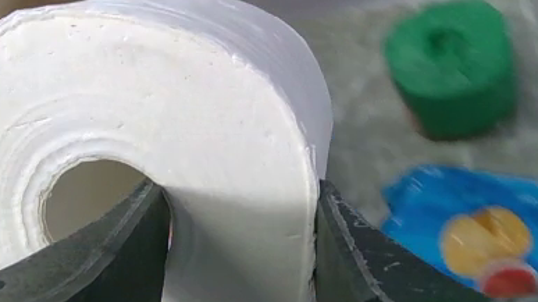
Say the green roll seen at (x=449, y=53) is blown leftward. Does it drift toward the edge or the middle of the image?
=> The middle
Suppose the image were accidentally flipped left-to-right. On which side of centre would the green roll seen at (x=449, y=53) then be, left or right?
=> Left
